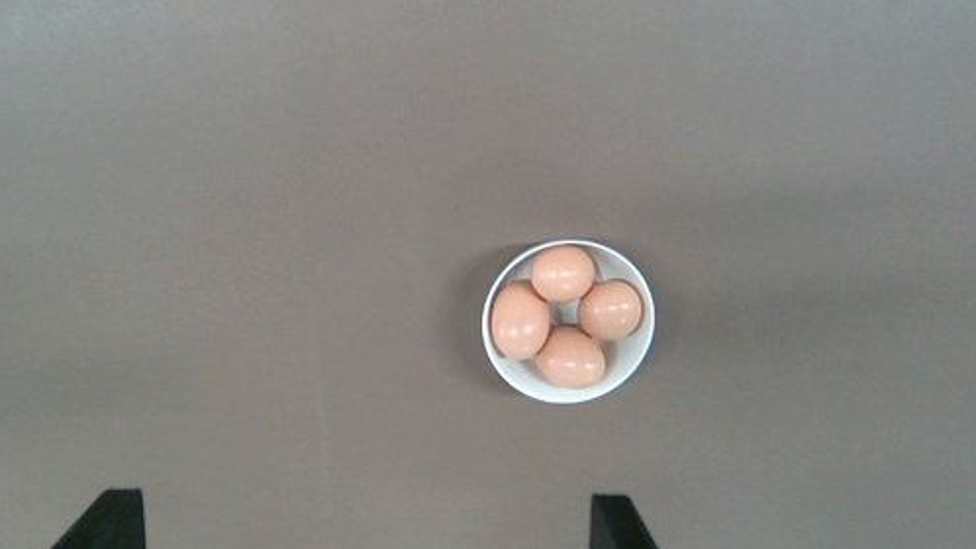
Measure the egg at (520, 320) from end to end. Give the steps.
True span ≈ 5.2 cm
Edge pixels: (520, 281), (520, 357)
Apparent span = 357 − 281 = 76 px
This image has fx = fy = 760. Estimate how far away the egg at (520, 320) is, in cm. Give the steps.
Distance from the camera = focal length × true span ÷ apparent span = 760 × 5.2 ÷ 76 = 52.0 cm
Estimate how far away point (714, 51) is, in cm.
52.2
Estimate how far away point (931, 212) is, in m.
0.55
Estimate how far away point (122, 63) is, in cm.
52.5
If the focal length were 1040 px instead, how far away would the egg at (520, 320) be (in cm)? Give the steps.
Distance from the camera = focal length × true span ÷ apparent span = 1040 × 5.2 ÷ 76 = 71.2 cm
